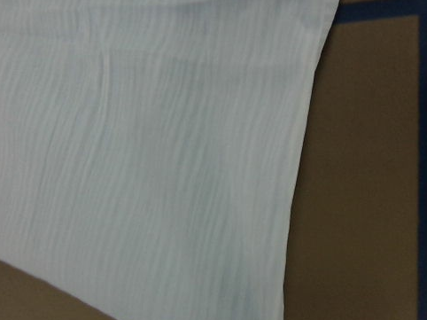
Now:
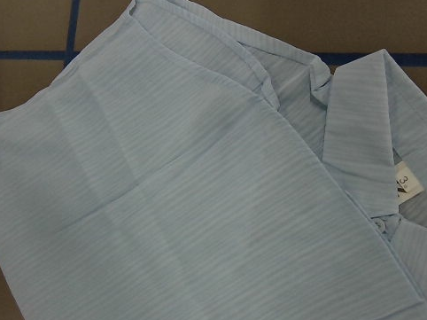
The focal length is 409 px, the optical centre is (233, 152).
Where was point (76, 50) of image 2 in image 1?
out of view
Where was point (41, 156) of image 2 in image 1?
out of view
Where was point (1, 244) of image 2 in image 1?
out of view
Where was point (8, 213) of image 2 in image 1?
out of view
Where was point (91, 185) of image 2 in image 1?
out of view
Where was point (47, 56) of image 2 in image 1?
out of view
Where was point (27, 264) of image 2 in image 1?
out of view
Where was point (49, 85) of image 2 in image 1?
out of view
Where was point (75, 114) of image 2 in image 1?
out of view
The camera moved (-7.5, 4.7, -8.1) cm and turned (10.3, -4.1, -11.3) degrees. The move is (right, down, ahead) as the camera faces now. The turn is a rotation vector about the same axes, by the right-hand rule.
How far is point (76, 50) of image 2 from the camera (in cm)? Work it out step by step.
Match in image 1: out of view, so can't triangulate
Estimated depth ~ 41.8 cm
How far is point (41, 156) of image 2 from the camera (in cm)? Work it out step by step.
Match in image 1: out of view, so can't triangulate
Estimated depth ~ 41.6 cm
